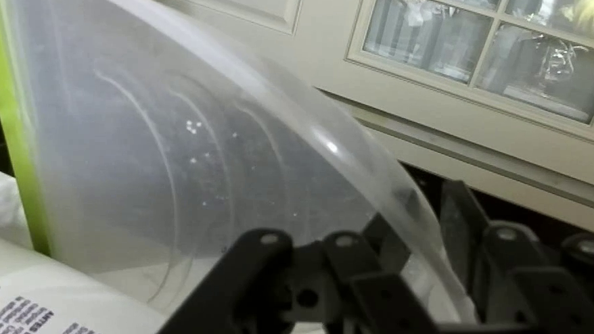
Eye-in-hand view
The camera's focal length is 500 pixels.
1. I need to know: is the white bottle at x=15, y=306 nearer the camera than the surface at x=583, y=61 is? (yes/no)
yes
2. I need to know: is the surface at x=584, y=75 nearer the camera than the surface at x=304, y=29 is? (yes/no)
yes
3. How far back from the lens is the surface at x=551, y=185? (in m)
1.31 metres
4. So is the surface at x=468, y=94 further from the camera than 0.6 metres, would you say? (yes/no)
yes
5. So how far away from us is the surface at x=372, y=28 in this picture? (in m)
1.29 metres
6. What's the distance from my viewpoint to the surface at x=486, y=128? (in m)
1.29 metres
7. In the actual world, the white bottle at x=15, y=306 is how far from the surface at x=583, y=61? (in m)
1.30 metres
